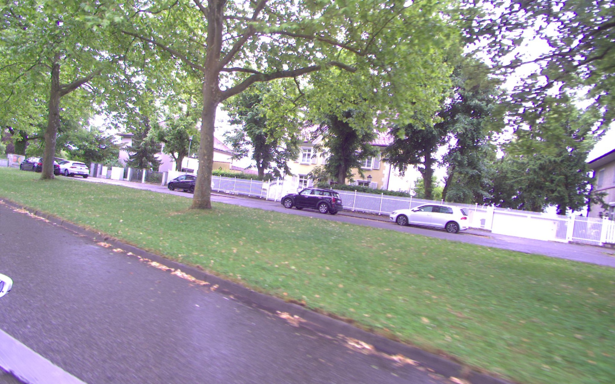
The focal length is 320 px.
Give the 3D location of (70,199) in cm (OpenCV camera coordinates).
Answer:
(-979, -4, 1297)

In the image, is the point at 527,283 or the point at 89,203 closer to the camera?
the point at 527,283

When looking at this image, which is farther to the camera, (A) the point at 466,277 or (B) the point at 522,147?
(B) the point at 522,147

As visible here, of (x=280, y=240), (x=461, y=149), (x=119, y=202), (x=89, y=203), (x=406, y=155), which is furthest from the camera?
(x=406, y=155)

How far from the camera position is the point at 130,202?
43.5 ft

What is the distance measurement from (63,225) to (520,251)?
14.1 m

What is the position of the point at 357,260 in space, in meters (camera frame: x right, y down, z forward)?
(1.05, 1.26, 6.83)

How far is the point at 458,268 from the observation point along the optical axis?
22.2 ft

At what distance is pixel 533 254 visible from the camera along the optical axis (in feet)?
33.1

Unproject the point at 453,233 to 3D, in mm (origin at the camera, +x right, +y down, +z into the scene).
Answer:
(7700, 1663, 16791)

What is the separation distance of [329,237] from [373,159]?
25900 millimetres

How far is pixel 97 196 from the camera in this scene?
1463cm

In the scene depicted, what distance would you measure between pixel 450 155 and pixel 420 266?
18901 mm

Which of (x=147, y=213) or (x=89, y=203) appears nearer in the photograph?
(x=147, y=213)

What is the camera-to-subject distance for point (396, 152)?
88.6 ft

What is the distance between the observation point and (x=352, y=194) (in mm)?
24914

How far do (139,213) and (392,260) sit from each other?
8.32 m

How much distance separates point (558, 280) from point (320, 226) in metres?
6.85

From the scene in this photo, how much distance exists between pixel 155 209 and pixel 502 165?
29.3m

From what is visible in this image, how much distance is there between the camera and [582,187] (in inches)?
895

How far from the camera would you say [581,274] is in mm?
7384

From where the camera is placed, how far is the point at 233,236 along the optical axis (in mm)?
8115

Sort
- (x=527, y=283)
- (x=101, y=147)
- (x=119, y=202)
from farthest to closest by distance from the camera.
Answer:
1. (x=101, y=147)
2. (x=119, y=202)
3. (x=527, y=283)
